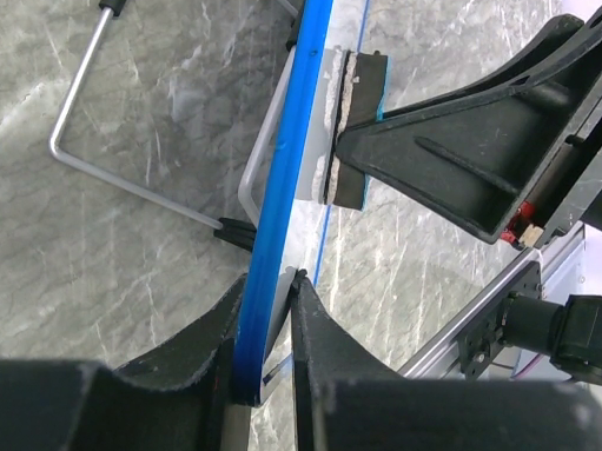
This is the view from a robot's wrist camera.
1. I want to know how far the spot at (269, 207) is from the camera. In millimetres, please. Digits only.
112
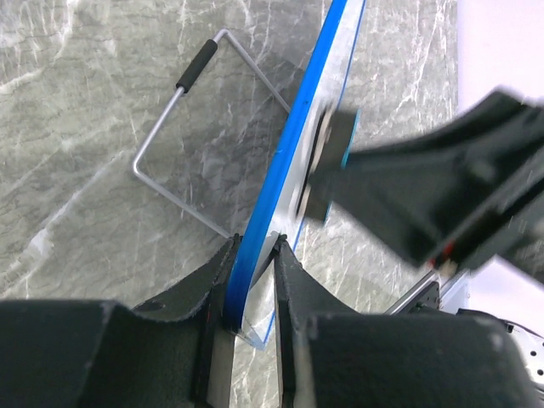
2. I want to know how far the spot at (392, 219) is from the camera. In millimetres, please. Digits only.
190
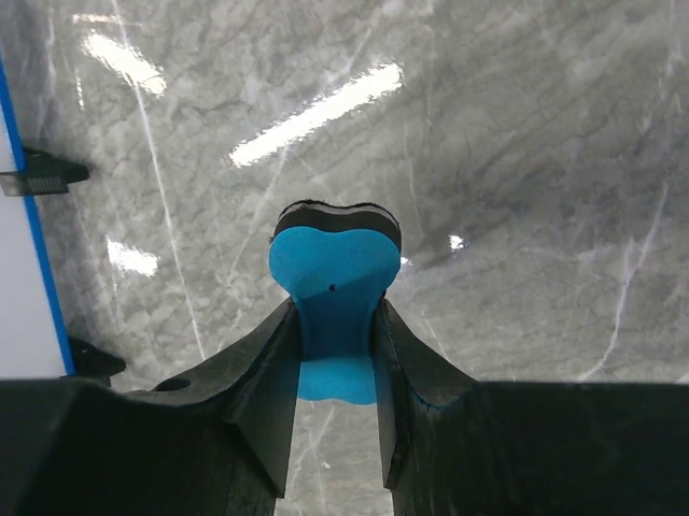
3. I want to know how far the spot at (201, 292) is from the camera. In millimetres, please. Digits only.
255
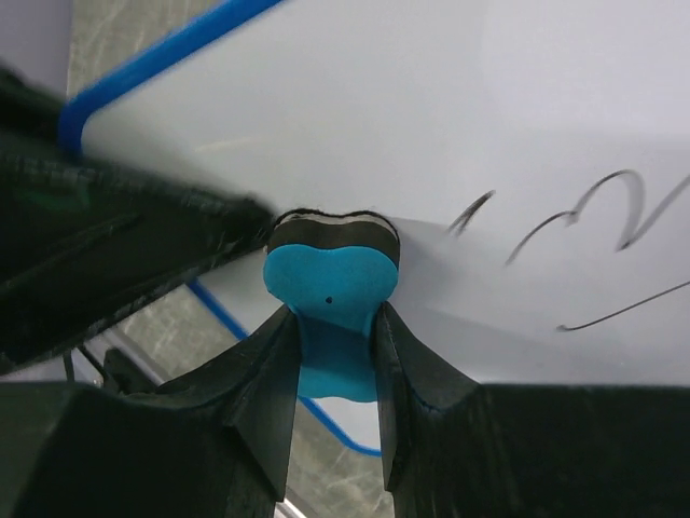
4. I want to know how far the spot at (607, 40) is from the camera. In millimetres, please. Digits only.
89
